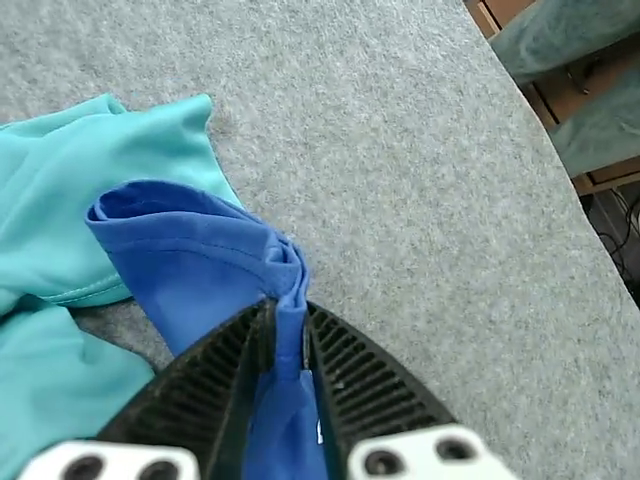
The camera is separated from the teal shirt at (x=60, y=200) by 8.1 inches.
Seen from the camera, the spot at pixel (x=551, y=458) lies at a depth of 12.1 inches.
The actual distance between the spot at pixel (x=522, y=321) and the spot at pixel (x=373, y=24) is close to 8.9 inches.
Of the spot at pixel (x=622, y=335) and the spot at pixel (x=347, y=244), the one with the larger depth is the spot at pixel (x=622, y=335).
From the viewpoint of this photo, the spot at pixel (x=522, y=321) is 12.3 inches away.
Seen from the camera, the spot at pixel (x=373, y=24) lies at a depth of 12.1 inches.
